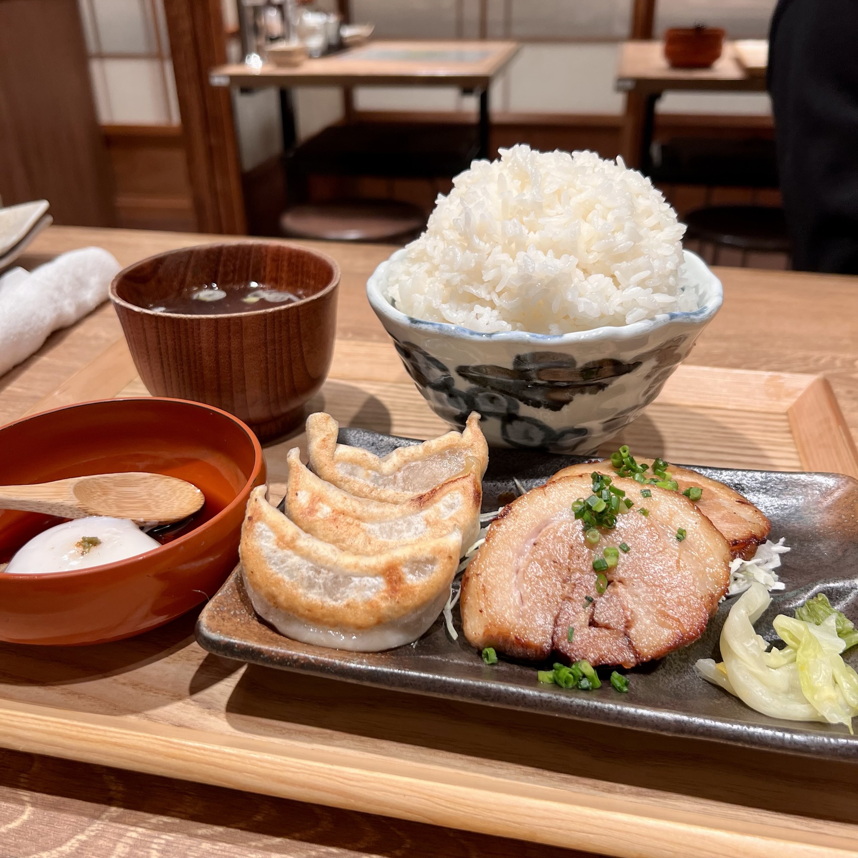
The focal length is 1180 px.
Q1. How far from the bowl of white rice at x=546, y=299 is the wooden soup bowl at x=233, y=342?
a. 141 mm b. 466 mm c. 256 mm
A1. a

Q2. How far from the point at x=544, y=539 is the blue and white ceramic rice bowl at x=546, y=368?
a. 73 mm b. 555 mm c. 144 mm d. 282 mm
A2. a

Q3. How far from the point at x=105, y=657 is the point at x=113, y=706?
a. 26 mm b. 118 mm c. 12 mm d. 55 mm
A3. a

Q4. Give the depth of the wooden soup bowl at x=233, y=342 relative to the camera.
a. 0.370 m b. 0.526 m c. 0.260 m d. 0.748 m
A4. b

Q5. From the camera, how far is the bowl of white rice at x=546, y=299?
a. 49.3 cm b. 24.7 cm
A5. a

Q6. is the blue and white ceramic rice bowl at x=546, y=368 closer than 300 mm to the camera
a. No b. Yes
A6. a

